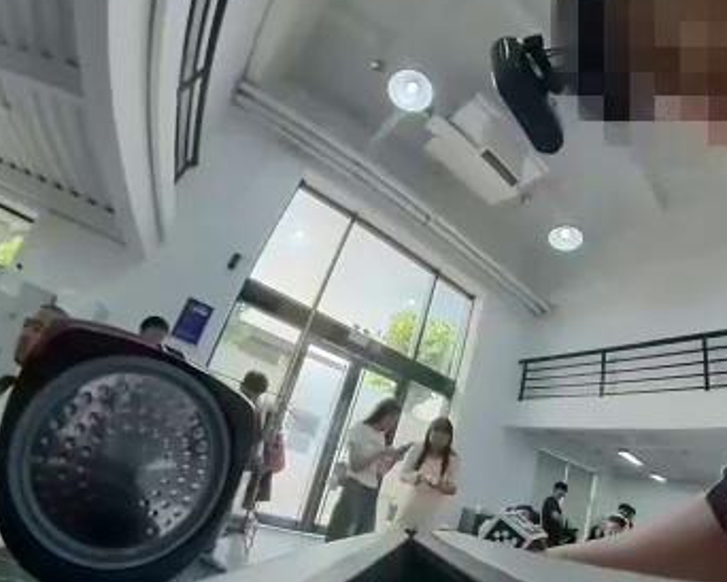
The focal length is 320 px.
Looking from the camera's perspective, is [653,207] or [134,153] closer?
[134,153]

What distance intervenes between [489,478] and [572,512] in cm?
315.1

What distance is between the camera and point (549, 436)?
5.02 meters

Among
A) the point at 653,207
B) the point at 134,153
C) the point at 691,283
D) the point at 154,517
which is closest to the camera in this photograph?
the point at 154,517

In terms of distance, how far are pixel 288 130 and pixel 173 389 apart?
458.0cm

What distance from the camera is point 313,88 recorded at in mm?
4657

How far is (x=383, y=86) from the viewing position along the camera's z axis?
4.34 meters

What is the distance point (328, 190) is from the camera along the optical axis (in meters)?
4.74

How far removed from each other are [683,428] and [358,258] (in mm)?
5003

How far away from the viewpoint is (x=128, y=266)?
3.13 metres

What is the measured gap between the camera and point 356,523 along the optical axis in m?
1.94

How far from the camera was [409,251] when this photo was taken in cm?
532.9

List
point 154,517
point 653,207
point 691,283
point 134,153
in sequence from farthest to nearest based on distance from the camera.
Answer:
point 653,207 → point 691,283 → point 134,153 → point 154,517

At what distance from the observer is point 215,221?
3766 mm

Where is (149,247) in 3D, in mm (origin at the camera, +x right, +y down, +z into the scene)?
(-2241, -543, 3205)

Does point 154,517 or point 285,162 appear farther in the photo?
point 285,162

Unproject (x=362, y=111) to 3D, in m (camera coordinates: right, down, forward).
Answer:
(-0.058, -2.709, 4.770)

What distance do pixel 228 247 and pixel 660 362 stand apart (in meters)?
5.91

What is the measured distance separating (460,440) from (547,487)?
9.408 feet

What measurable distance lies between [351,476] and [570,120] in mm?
5241

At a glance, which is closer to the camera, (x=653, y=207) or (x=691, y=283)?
(x=691, y=283)

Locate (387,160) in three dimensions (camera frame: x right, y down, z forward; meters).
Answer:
(0.342, -2.008, 4.944)

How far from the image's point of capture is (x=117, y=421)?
0.26 meters
